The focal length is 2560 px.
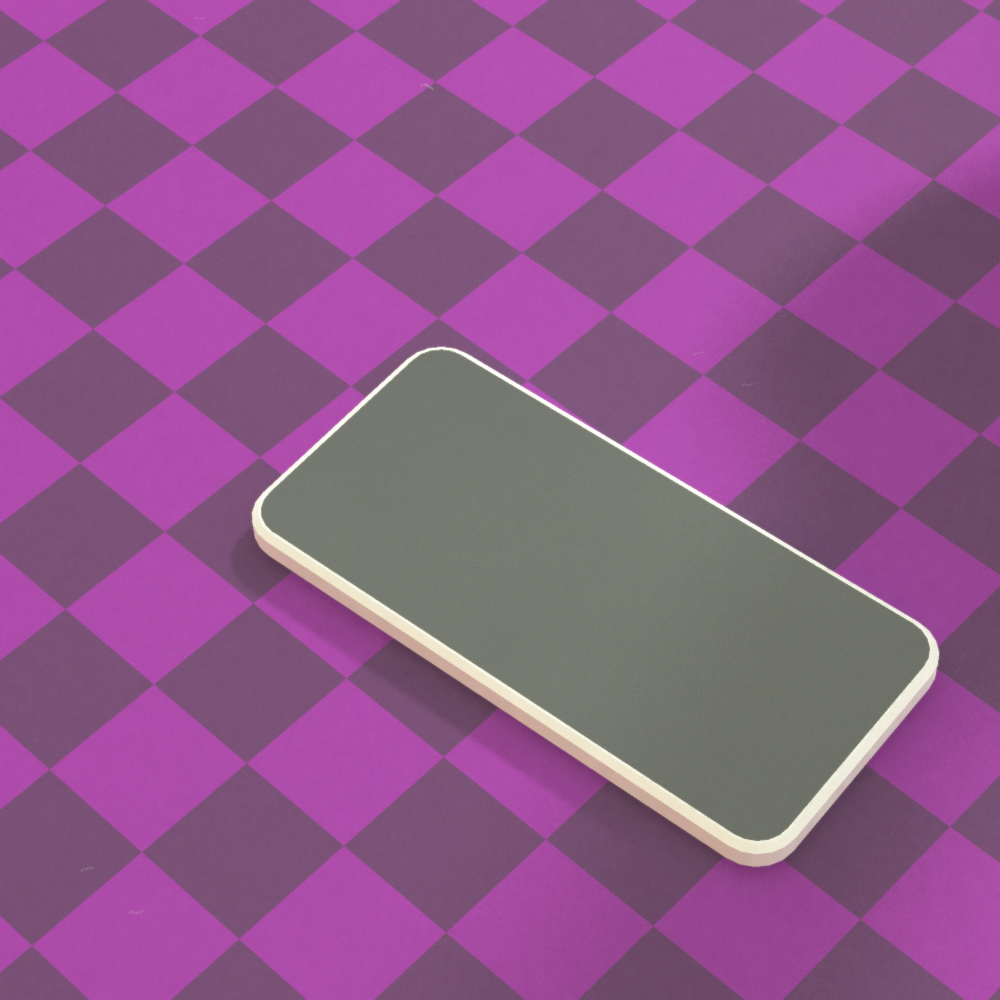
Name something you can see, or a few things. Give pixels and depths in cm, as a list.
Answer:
- phone (600, 602): 54.2 cm

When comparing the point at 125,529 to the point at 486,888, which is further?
the point at 125,529

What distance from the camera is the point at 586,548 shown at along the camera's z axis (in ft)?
1.809

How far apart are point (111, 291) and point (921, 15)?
0.734ft

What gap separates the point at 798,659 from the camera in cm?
53.2

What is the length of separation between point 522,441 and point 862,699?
0.324ft

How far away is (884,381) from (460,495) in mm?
105

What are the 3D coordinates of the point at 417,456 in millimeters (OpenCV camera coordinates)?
(-18, -10, 568)

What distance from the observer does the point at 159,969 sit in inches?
19.69

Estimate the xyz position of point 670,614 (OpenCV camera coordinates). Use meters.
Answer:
(0.036, 0.024, 0.540)

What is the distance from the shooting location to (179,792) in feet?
1.723

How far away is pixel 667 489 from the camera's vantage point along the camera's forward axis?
0.561m

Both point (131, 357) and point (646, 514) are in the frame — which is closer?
point (646, 514)

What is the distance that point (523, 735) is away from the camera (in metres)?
0.532

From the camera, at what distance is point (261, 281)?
2.012ft

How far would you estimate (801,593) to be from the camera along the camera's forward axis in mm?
543

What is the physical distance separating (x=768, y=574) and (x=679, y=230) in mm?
111

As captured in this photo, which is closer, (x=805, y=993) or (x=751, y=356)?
(x=805, y=993)
